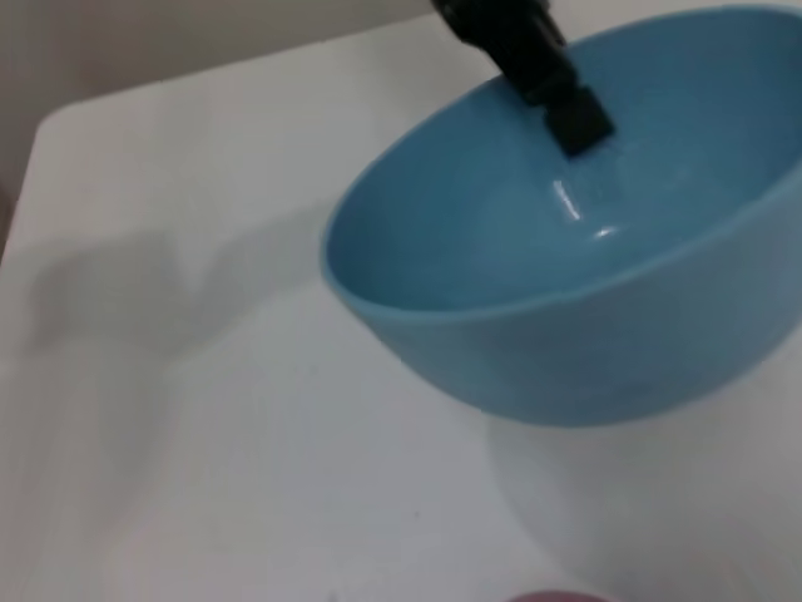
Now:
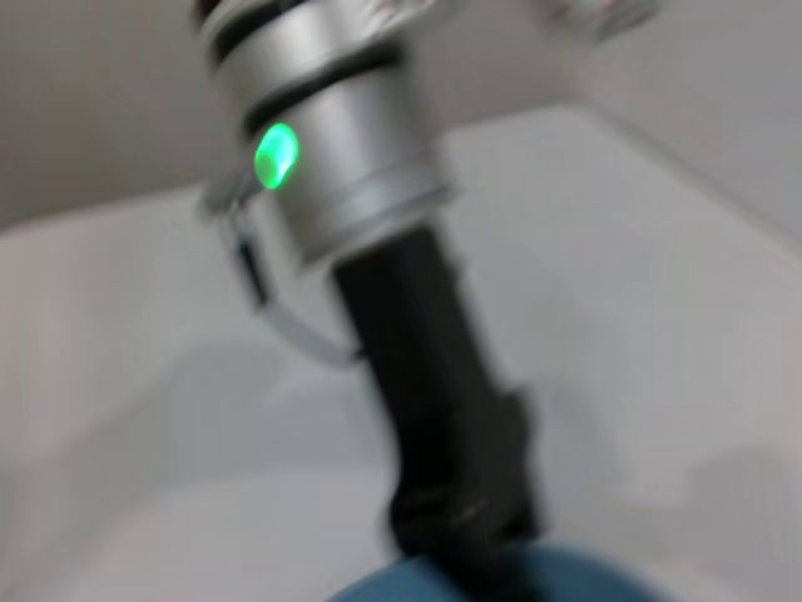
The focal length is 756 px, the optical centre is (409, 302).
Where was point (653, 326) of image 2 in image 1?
out of view
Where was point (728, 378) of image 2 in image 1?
out of view
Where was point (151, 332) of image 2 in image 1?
[238, 196]
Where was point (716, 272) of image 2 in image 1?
out of view
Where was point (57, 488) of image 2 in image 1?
[127, 382]
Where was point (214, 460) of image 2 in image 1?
[311, 358]
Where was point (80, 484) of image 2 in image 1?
[154, 379]
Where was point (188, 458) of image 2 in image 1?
[280, 353]
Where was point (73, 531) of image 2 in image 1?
[144, 436]
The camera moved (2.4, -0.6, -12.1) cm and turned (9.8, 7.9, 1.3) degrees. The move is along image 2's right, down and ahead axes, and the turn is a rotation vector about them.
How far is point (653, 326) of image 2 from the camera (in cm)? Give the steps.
Match in image 1: out of view, so can't triangulate
Depth ≈ 54.5 cm
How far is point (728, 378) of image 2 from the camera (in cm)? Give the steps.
Match in image 1: out of view, so can't triangulate
Depth ≈ 49.6 cm
